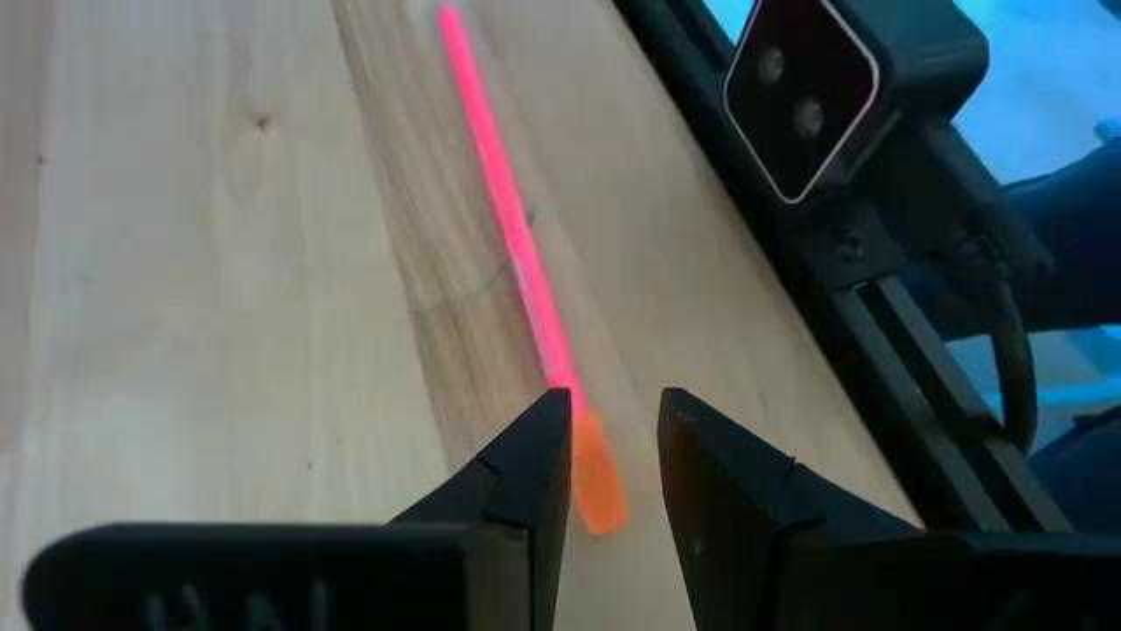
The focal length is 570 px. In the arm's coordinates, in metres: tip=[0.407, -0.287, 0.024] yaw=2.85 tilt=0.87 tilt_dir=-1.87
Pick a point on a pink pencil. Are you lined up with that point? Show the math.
Pink pencil: at (598, 484)
Going straight down, the gripper lands at: (610, 452)
Gap right in the picture ≈ -0.002 m
Gap up in the picture ≈ -0.007 m
Picture right, in the arm's axes = (cos(yaw), sin(yaw)) = (cos(2.85), sin(2.85)) = (-0.958, 0.287)
Picture up, in the arm's axes = (-sin(yaw), cos(yaw)) = (-0.287, -0.958)
Move = gap right × picture right + gap up × picture up = -0.002 × (-0.958, 0.287) + (-0.007) × (-0.287, -0.958) = (0.004, 0.006) m
Goal = tip + move = (0.407, -0.287) + (0.004, 0.006) = (0.411, -0.281) m
Length of the move = √(0.004² + 0.006²) = 0.007 m
Lined up (within 0.02 m)? 0.007 < 0.02, so yes
